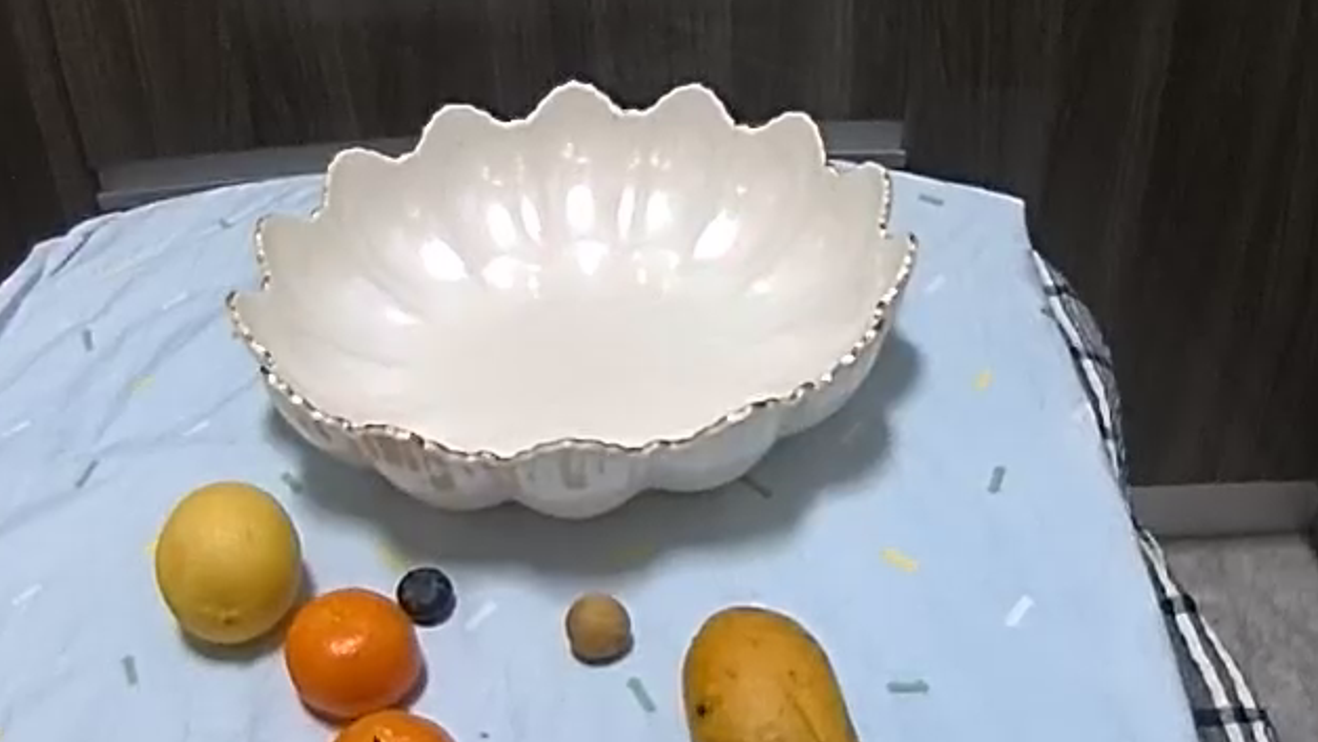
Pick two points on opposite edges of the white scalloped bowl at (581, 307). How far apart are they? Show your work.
Actual span ~ 27.1 cm
Edge pixels: (264, 371), (888, 225)
Span in pixels = sqrt((888 - 264)**2 + (371 - 225)**2) = 641 px
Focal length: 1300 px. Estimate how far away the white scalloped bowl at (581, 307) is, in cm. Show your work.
Distance from the camera = focal length * actual span / span in pixels = 1300 * 27.1 / 641 = 55.0 cm
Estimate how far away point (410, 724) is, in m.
0.38
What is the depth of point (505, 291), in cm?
60.8
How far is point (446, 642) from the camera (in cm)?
45.1
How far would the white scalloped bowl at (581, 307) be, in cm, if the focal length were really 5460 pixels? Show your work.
Distance from the camera = focal length * actual span / span in pixels = 5460 * 27.1 / 641 = 230.8 cm
